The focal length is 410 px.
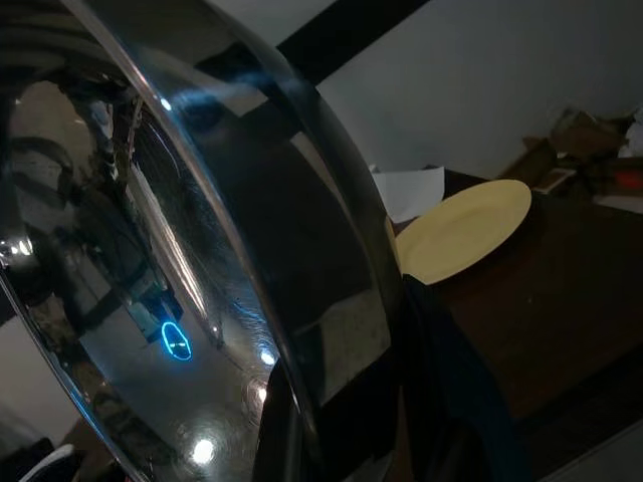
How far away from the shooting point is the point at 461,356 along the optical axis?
7.0 cm

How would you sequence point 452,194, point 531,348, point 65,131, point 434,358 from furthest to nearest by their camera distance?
1. point 452,194
2. point 531,348
3. point 65,131
4. point 434,358

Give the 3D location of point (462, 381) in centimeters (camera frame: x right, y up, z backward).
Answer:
(2.3, -2.4, -6.6)

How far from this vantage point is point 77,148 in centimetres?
15.7

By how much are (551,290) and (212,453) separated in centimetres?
29.1

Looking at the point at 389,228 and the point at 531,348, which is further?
the point at 531,348

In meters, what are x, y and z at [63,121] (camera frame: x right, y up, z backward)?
(-0.094, 0.042, -0.148)

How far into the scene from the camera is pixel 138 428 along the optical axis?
17.9 cm

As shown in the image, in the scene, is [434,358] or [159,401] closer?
[434,358]

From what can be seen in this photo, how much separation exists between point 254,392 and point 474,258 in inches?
13.43

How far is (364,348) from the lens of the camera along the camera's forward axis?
0.07m

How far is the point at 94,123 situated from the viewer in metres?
0.15

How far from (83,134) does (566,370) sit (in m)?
0.30

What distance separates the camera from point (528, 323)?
0.32 meters

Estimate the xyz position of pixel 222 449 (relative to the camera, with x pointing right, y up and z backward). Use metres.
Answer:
(-0.040, -0.086, -0.163)

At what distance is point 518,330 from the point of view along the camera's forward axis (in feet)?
1.05

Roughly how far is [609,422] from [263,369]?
208 mm

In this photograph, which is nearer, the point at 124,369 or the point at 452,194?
the point at 124,369

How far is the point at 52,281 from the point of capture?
18.8 centimetres

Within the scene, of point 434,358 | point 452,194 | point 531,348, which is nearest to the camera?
point 434,358

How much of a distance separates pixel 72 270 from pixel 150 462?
0.300ft

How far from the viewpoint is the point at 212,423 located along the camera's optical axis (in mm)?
169

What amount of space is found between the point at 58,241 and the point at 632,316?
0.34 meters
